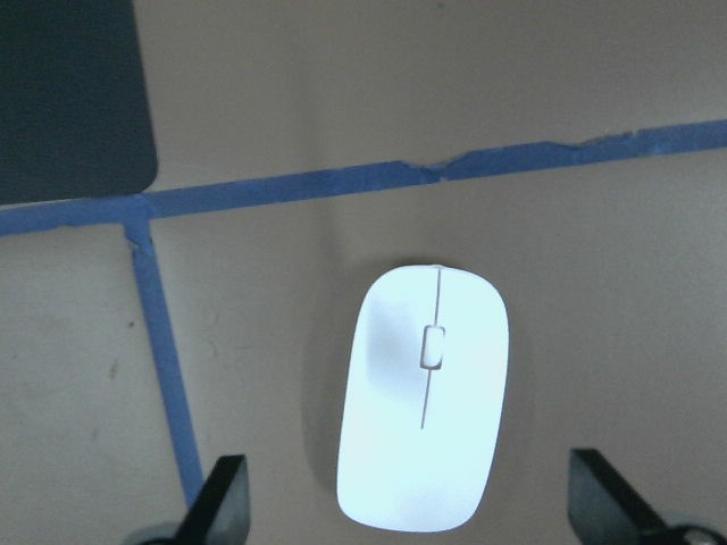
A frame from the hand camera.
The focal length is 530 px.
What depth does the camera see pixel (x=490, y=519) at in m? 0.229 m
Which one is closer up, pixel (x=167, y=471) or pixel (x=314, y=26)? pixel (x=314, y=26)
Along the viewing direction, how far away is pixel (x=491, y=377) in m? 0.194 m
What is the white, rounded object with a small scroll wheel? A computer mouse.
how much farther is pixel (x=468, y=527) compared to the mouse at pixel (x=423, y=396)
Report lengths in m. 0.034 m
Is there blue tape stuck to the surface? Yes, there is.
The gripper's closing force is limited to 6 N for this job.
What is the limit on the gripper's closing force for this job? The closing force is limited to 6 N.
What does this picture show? A white computer mouse lies on a dull grey-brown surface marked with strips of blue tape, with part of a dark object in the top left corner and dark gripper tips at the bottom edge.
